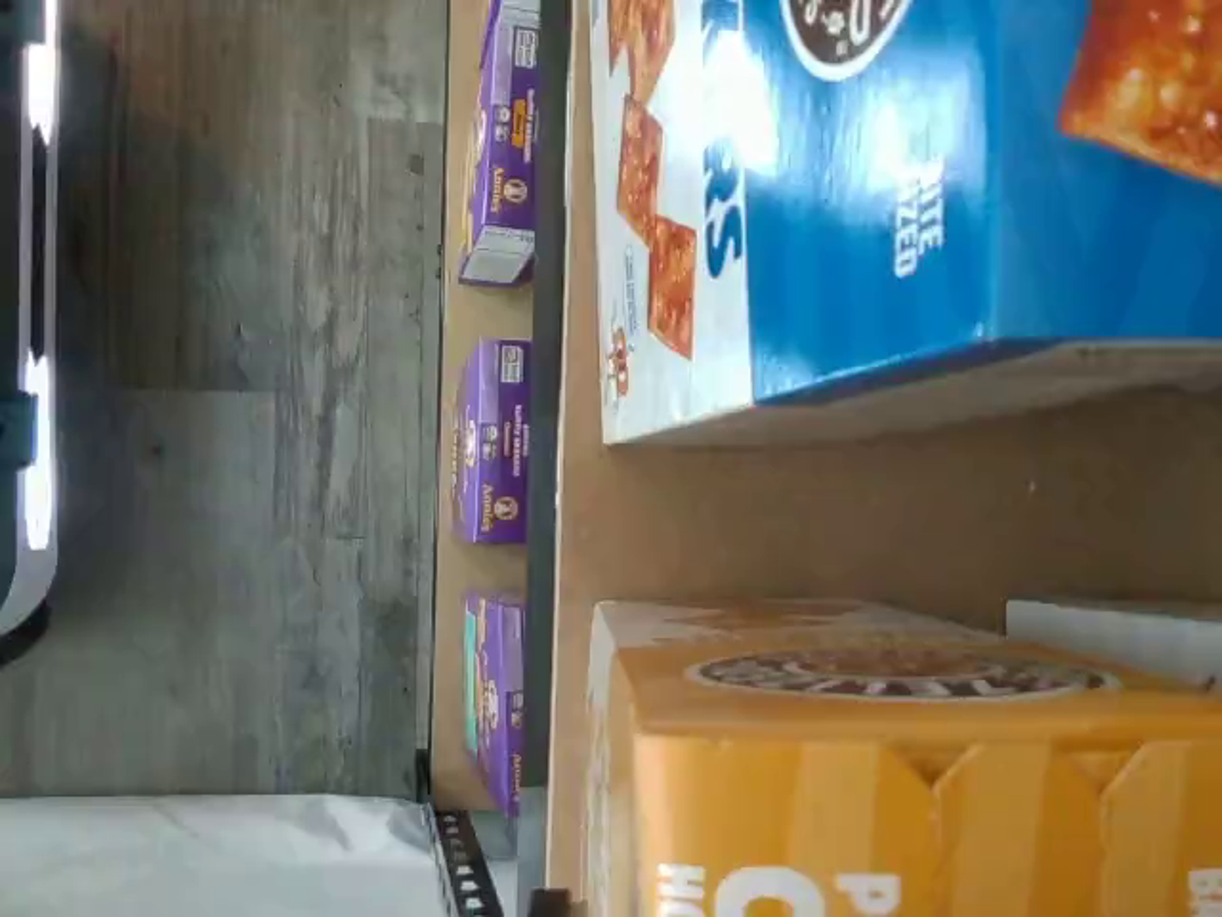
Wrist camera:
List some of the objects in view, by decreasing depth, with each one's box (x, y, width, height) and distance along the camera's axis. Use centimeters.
- purple snack box: [458, 0, 80, 287], 78.3 cm
- purple snack box: [477, 596, 48, 220], 78.0 cm
- purple snack box: [451, 338, 80, 206], 77.6 cm
- white box: [1006, 600, 216, 90], 27.1 cm
- blue cracker box: [588, 0, 634, 443], 16.8 cm

